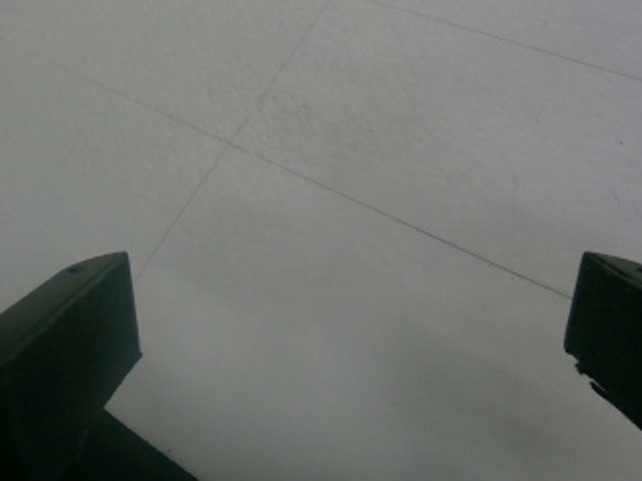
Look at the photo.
Q1. What's the length of the vector from the point at column 570, row 369 to the point at column 111, row 329, in millimeters?
A1. approx 133 mm

Q2. The point at column 111, row 329 vs the point at column 570, row 369: is the first one nearer the camera? Yes or no?
A2. Yes.

Q3. What's the 3D distance the point at column 161, row 341 to the point at column 259, row 201, in millimeters?
A3. Somewhere around 64 mm.

